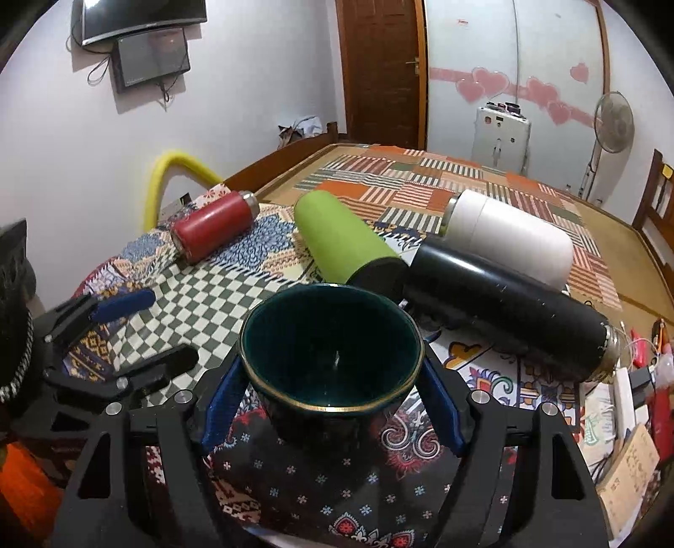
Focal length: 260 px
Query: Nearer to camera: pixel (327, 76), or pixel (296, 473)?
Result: pixel (296, 473)
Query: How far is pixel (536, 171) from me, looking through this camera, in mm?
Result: about 1403 millimetres
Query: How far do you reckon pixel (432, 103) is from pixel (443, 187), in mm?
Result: about 1286 millimetres
